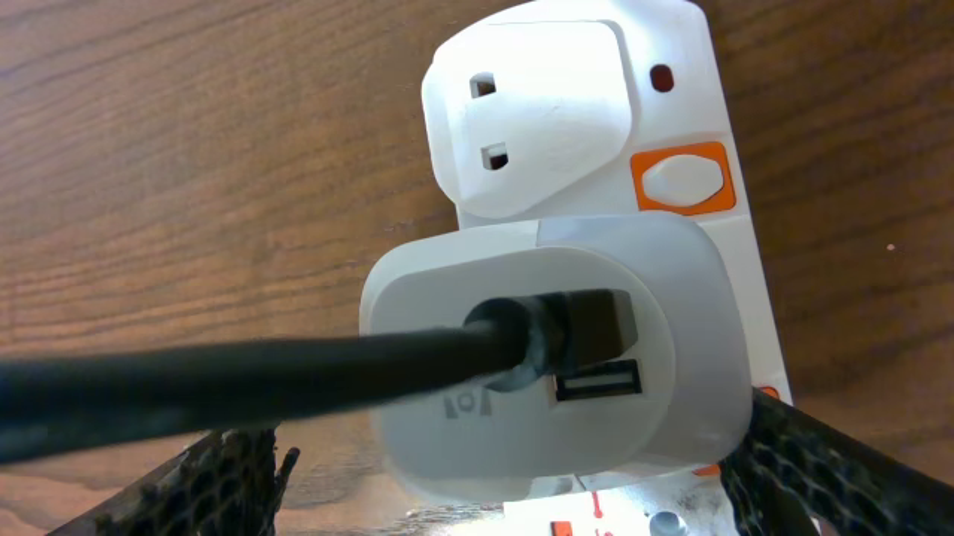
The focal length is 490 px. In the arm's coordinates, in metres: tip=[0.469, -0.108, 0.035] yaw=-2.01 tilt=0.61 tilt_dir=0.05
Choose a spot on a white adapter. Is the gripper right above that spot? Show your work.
White adapter: pixel (482, 445)
Where the gripper would land: (471, 443)
Gap right in the image ≈ 0.006 m
Gap up in the image ≈ 0.003 m
Image right, in the arm's axes = (cos(yaw), sin(yaw)) = (cos(-2.01), sin(-2.01)) = (-0.425, -0.905)
Image up, in the arm's axes = (-sin(yaw), cos(yaw)) = (0.905, -0.425)
Move = gap right × image right + gap up × image up = 0.006 × (-0.425, -0.905) + 0.003 × (0.905, -0.425) = (0.000, -0.007) m
New position = tip + move = (0.469, -0.108) + (0.000, -0.007) = (0.469, -0.115) m
Distance to move = √(0.000² + (-0.007)²) = 0.007 m
Lined up (within 0.02 m)? 0.007 < 0.02, so yes
